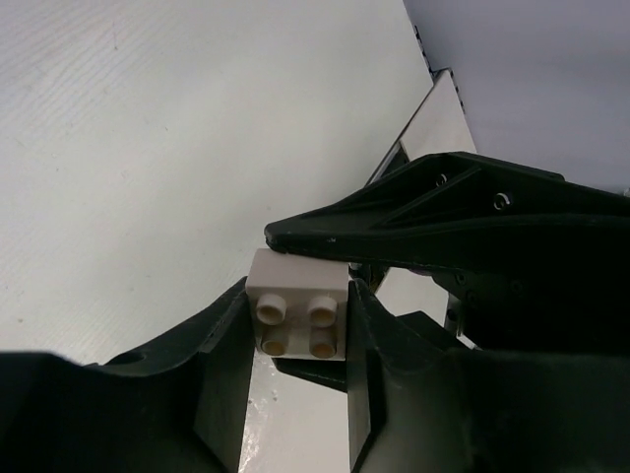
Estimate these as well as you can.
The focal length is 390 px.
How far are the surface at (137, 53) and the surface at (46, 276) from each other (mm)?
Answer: 184
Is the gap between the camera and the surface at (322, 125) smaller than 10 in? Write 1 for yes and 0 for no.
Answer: 0
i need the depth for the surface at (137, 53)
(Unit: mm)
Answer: 302
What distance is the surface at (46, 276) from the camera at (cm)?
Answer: 27.5
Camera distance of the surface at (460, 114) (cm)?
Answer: 68.3
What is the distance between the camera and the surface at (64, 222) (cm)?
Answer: 27.9
